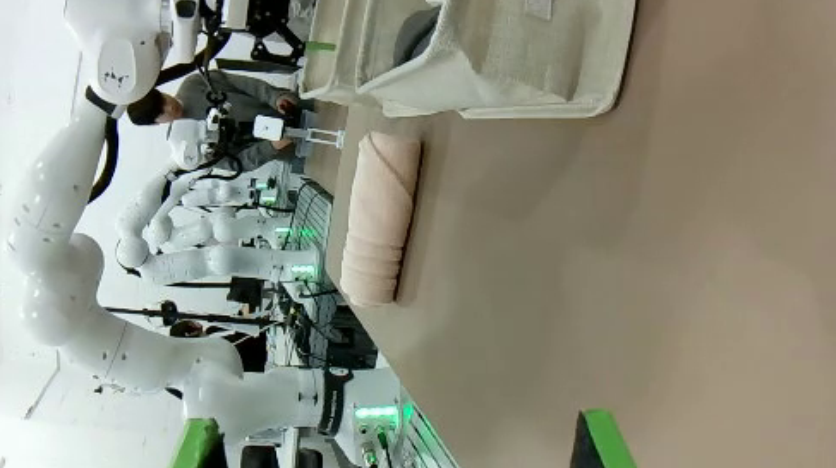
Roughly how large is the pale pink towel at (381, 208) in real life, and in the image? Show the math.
Physical span ≈ 21.1 cm
Edges: (369, 305), (391, 135)
Span in the image = √((391 − 369)² + (305 − 135)²) = 171 px
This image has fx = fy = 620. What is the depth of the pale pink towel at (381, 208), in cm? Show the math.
Depth = focal length × physical span / span in the image = 620 × 21.1 / 171 = 76.5 cm
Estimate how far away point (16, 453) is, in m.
3.61
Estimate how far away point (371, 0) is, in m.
0.59
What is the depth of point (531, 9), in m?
0.36
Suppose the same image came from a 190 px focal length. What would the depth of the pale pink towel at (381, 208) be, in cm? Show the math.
Depth = focal length × physical span / span in the image = 190 × 21.1 / 171 = 23.4 cm
